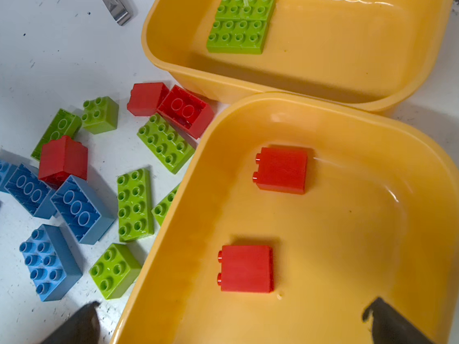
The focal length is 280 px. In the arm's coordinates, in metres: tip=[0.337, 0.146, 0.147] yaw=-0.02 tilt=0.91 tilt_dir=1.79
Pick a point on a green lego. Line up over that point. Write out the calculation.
Green lego: at (165, 142)
Spot straight below the gripper: (282, 300)
Offset right in the picture: about -0.109 m
Offset up in the picture: about 0.136 m
Picture right, in the arm's axes = (cos(yaw), sin(yaw)) = (cos(-0.02), sin(-0.02)) = (1.000, -0.020)
Picture up, in the arm's axes = (-sin(yaw), cos(yaw)) = (0.020, 1.000)
Move = offset right * picture right + offset up * picture up = -0.109 * (1.000, -0.020) + 0.136 * (0.020, 1.000) = (-0.106, 0.138) m
New position = tip + move = (0.337, 0.146) + (-0.106, 0.138) = (0.231, 0.284) m
Length of the move = sqrt((-0.106)^2 + 0.138^2) = 0.174 m
Lined up already (within 0.02 m)? 0.174 >= 0.02, so no
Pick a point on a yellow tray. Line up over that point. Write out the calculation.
Yellow tray: at (372, 236)
Spot straight below the gripper: (282, 300)
Offset right in the picture: about 0.070 m
Offset up in the picture: about 0.041 m
Picture right, in the arm's axes = (cos(yaw), sin(yaw)) = (cos(-0.02), sin(-0.02)) = (1.000, -0.020)
Picture up, in the arm's axes = (-sin(yaw), cos(yaw)) = (0.020, 1.000)
Move = offset right * picture right + offset up * picture up = 0.070 * (1.000, -0.020) + 0.041 * (0.020, 1.000) = (0.071, 0.040) m
New position = tip + move = (0.337, 0.146) + (0.071, 0.040) = (0.408, 0.186) m
Length of the move = sqrt(0.071^2 + 0.040^2) = 0.081 m
Lined up already (within 0.02 m)? 0.081 >= 0.02, so no
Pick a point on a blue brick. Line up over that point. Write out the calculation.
Blue brick: at (48, 258)
Spot straight below the gripper: (282, 300)
Offset right in the picture: about -0.217 m
Offset up in the picture: about 0.033 m
Picture right, in the arm's axes = (cos(yaw), sin(yaw)) = (cos(-0.02), sin(-0.02)) = (1.000, -0.020)
Picture up, in the arm's axes = (-sin(yaw), cos(yaw)) = (0.020, 1.000)
Move = offset right * picture right + offset up * picture up = -0.217 * (1.000, -0.020) + 0.033 * (0.020, 1.000) = (-0.216, 0.037) m
New position = tip + move = (0.337, 0.146) + (-0.216, 0.037) = (0.121, 0.183) m
Length of the move = sqrt((-0.216)^2 + 0.037^2) = 0.219 m
Lined up already (within 0.02 m)? 0.219 >= 0.02, so no
